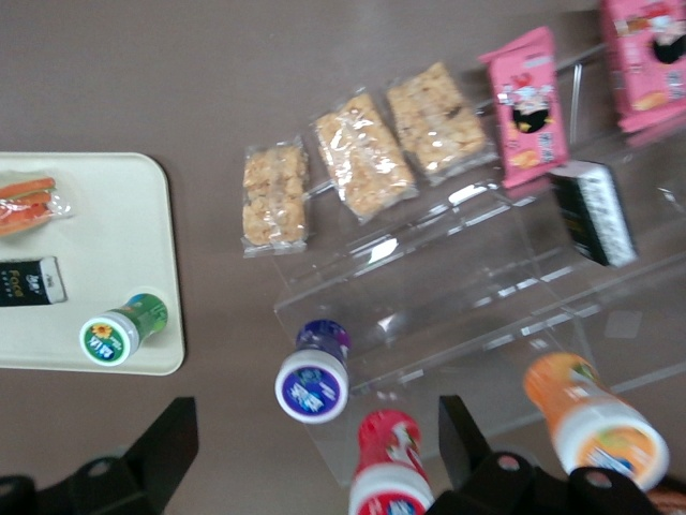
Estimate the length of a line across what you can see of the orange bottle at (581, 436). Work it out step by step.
Actual span ~ 5.3 cm
Opposite edges: (559, 459), (619, 398)
Apparent span = sqrt((619 - 559)**2 + (459 - 398)**2) = 86 px
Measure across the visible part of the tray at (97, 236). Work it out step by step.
Actual span ~ 27.2 cm
Opposite edges: (92, 153), (92, 371)
Apparent span = 371 - 153 = 218 px
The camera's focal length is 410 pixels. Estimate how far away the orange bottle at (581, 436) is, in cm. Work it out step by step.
Depth = focal length * actual span / apparent span = 410 * 5.3 / 86 = 25.3 cm
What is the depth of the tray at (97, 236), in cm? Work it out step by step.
Depth = focal length * actual span / apparent span = 410 * 27.2 / 218 = 51.2 cm
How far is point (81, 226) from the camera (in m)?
0.48
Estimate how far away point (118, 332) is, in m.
0.41
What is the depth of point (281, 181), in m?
0.41
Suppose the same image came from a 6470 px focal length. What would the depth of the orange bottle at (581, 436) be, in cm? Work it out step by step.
Depth = focal length * actual span / apparent span = 6470 * 5.3 / 86 = 398.7 cm
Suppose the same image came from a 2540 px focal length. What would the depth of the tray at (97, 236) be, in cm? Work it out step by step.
Depth = focal length * actual span / apparent span = 2540 * 27.2 / 218 = 316.9 cm
